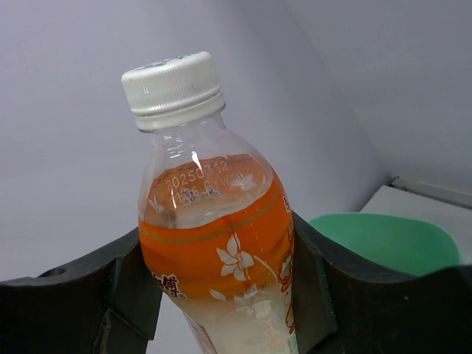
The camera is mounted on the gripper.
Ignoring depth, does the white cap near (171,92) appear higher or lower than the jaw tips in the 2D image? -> Higher.
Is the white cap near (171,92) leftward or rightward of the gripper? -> left
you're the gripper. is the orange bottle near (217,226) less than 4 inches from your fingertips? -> Yep.
